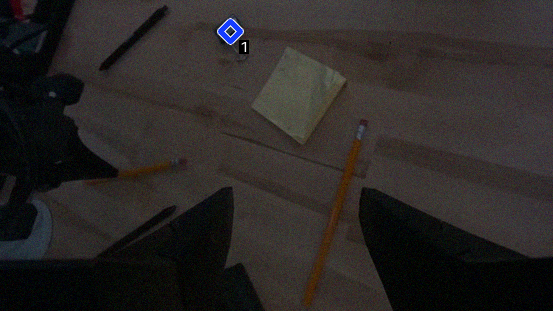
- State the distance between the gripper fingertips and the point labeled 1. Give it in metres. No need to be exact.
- about 0.28 m
